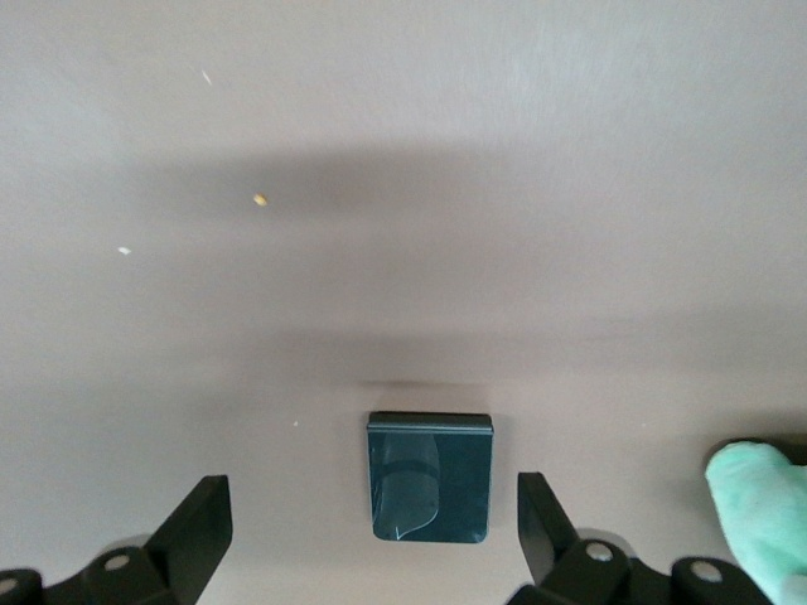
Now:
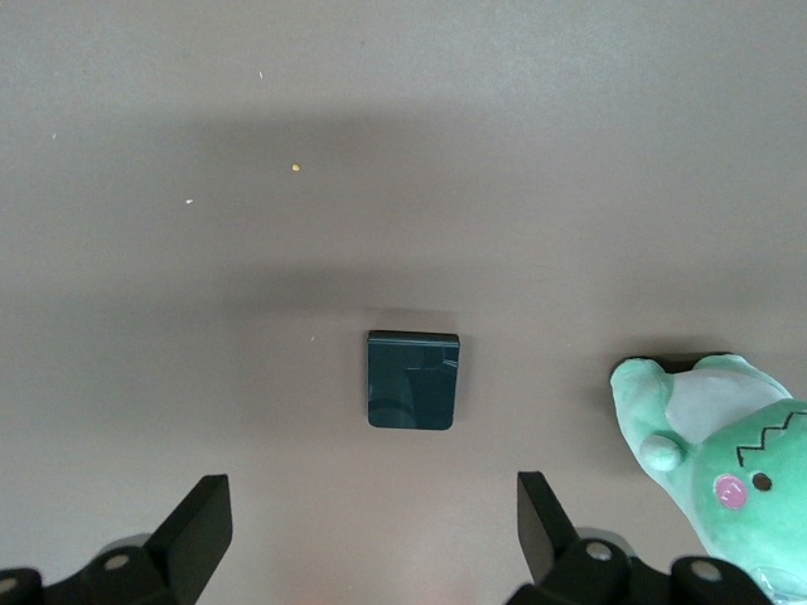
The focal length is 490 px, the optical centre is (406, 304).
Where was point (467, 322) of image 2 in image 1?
[501, 397]
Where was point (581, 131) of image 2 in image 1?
[653, 130]
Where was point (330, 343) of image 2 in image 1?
[319, 430]
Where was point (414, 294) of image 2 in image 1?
[427, 362]
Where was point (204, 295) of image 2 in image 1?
[153, 371]
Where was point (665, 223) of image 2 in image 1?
[778, 253]
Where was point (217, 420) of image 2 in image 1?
hidden
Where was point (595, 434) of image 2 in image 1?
[686, 544]
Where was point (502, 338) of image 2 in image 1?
[551, 418]
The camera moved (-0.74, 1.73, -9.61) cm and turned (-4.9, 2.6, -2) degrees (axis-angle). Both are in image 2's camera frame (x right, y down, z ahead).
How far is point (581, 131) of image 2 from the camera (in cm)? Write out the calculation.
In image 1: (653, 130)
Lens distortion: small
With the camera's turn undone = (653, 130) rotated by (4.9, -2.6, 2) degrees = (640, 94)
Disparity in x = 640 - 581 = 59 px
Pixels from centre = 640 - 406 = 234 px
Depth = (focal length * move right - pixels from centre * move ahead) / disparity = (490 * (-0.74) - 234 * (-9.61)) / 59 = (-362.6 - (-2248.74)) / 59 = 1886.14 / 59 = 32.0 cm
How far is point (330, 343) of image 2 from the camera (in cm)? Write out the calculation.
In image 1: (319, 430)
Lens distortion: small
With the camera's turn undone = (319, 430) rotated by (4.9, -2.6, 2) degrees = (294, 384)
Disparity in y = 384 - 343 = 41 px
Pixels from centre = 384 - 304 = 80 px
Depth = (focal length * move down - pixels from centre * move ahead) / disparity = (490 * 1.73 - 80 * (-9.61)) / 41 = (847.7 - (-768.8)) / 41 = 1616.5 / 41 = 39.4 cm
